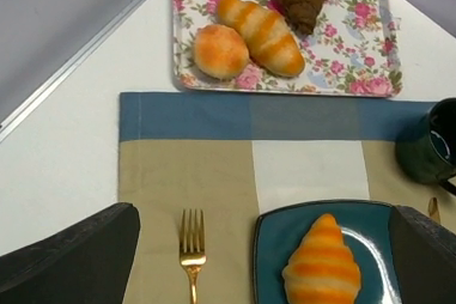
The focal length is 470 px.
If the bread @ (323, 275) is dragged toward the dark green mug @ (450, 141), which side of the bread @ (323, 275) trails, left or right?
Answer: Left.
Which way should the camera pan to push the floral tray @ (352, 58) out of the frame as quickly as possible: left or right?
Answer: Left.
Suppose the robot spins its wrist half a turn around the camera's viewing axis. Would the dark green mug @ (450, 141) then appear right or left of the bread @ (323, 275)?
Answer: Left.
